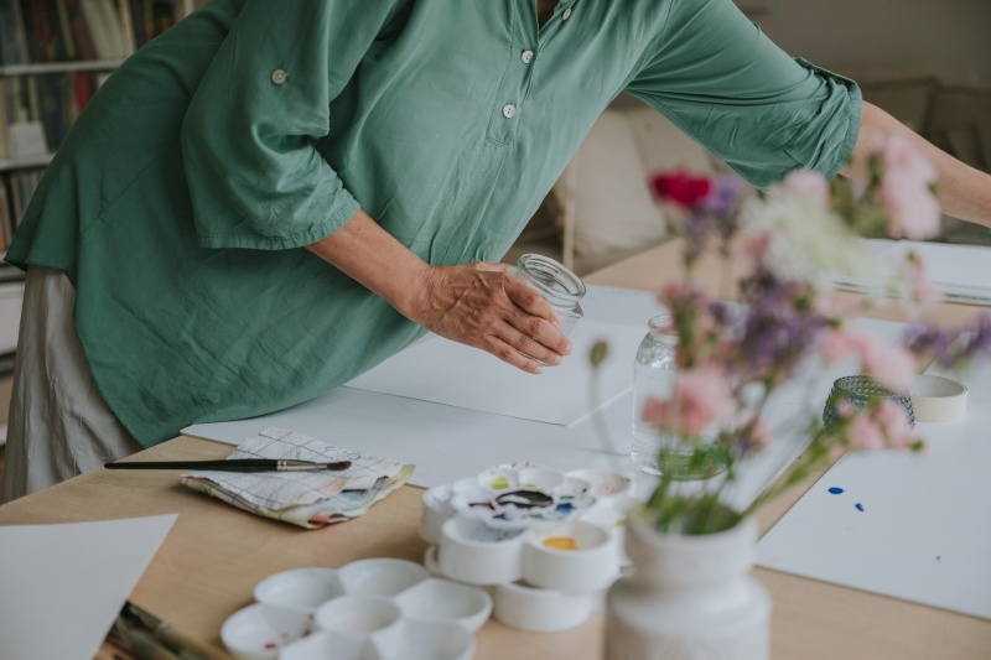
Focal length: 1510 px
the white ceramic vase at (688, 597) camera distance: 0.88 m
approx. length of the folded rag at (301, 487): 0.18 m
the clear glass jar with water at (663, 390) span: 0.14 m
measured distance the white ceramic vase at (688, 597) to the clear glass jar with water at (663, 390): 0.47 m
